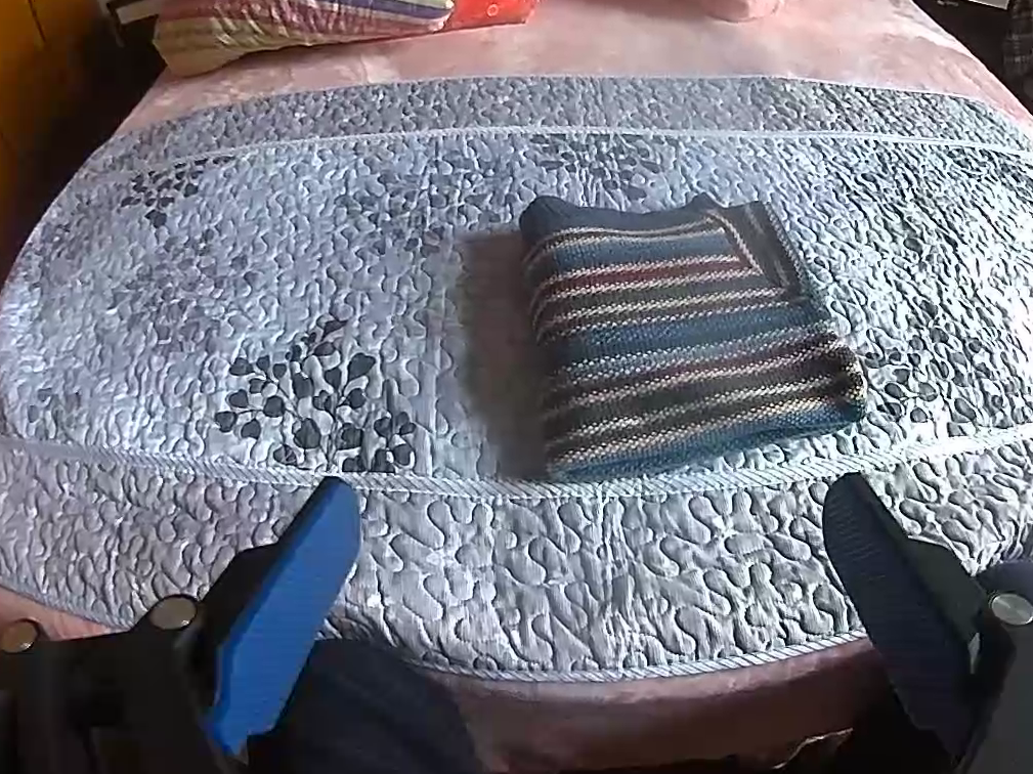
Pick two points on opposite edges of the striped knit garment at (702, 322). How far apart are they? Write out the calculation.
Real size ~ 24.0 cm
Endpoints: (538, 342), (822, 308)
Apparent size = sqrt((822 - 538)**2 + (342 - 308)**2) = 286 px
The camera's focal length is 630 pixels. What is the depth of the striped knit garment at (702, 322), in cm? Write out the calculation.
Depth = focal length * real size / apparent size = 630 * 24.0 / 286 = 52.9 cm
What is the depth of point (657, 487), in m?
0.469
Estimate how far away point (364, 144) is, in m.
0.758
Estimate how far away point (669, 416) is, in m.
0.461
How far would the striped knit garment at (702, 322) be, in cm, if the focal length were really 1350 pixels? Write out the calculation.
Depth = focal length * real size / apparent size = 1350 * 24.0 / 286 = 113.3 cm
